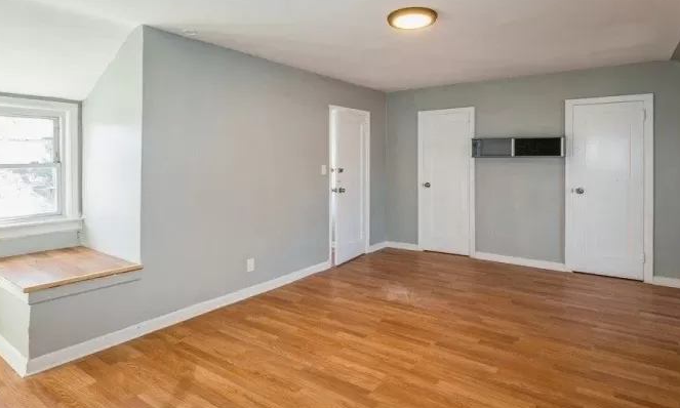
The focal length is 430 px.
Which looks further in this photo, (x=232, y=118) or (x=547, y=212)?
(x=547, y=212)

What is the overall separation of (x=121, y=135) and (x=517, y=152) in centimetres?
423

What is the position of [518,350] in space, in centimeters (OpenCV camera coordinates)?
(120, 98, 290)

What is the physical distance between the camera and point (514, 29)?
11.0 feet

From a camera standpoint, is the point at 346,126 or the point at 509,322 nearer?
the point at 509,322

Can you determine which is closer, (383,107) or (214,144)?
(214,144)

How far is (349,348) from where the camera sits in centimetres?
292

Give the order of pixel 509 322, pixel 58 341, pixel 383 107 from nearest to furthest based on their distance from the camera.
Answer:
pixel 58 341 < pixel 509 322 < pixel 383 107

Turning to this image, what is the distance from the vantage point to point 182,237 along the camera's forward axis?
11.1 feet

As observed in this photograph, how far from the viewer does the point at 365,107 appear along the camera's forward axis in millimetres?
5719

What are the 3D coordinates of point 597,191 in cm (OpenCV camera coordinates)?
(282, -14, 480)

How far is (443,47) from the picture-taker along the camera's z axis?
3822mm

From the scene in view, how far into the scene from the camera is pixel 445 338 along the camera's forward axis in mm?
3083

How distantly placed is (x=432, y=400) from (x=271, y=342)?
47.5 inches

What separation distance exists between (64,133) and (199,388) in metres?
2.65

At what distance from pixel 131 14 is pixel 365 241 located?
389 centimetres

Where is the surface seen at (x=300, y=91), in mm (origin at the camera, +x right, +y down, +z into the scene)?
(-431, -1199, 4546)

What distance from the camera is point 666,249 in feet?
14.7

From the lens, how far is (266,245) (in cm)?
419

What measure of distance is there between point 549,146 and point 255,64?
11.0 feet

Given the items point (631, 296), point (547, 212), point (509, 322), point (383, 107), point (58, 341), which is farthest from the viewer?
point (383, 107)

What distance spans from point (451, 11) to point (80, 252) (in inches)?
134

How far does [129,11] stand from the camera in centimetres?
280
